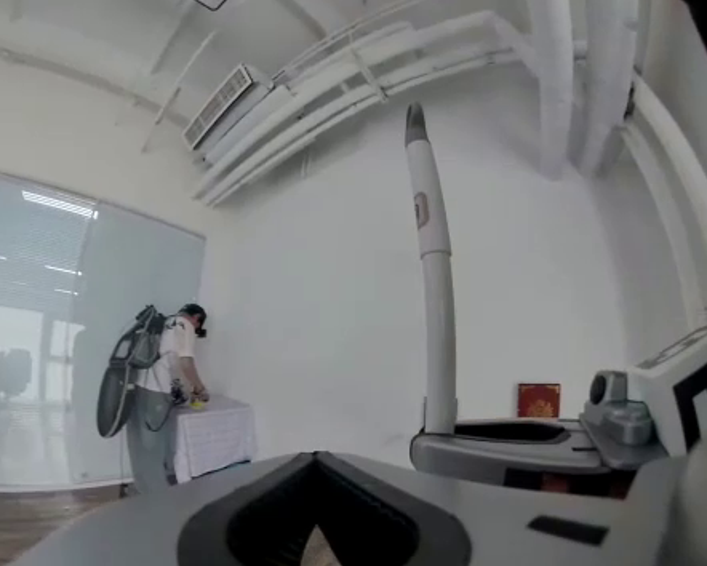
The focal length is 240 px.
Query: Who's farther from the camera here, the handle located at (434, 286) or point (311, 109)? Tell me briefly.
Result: Point (311, 109) lies farther out.
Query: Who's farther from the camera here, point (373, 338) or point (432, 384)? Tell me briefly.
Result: Point (373, 338) lies farther out.
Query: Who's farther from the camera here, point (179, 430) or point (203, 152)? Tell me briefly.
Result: Point (203, 152) lies farther out.
